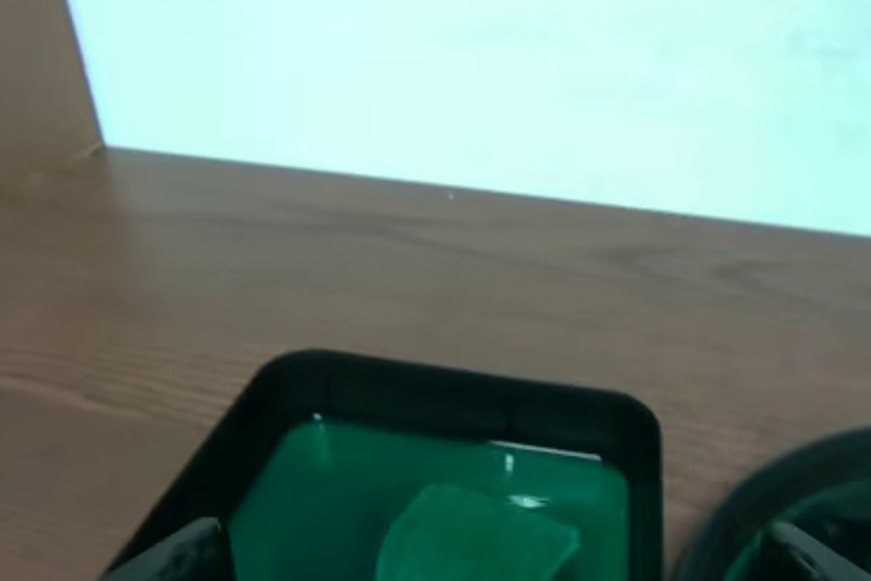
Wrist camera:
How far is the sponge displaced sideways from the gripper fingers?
left: 0.8 centimeters
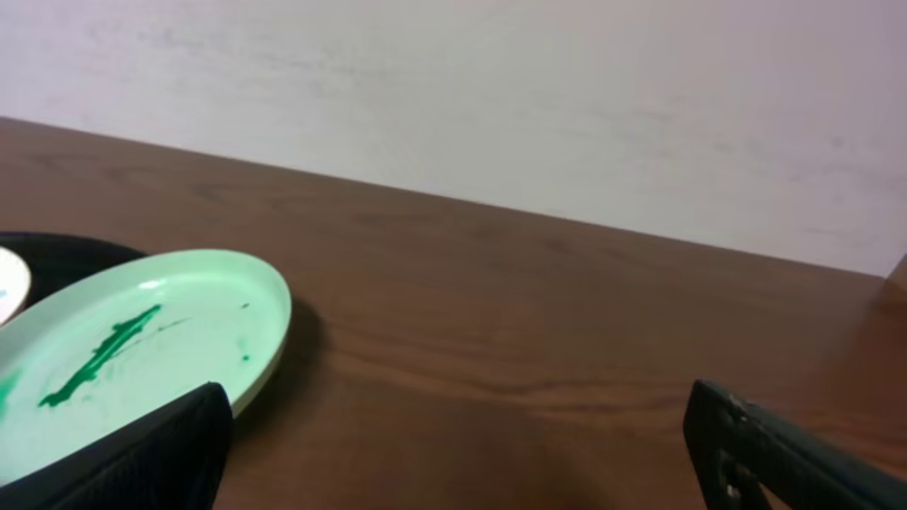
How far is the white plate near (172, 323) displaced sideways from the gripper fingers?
left: 18.7 centimeters
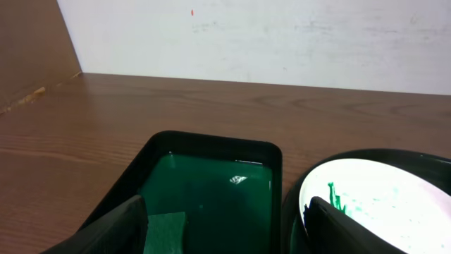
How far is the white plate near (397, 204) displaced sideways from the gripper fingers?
right: 20.7 centimeters
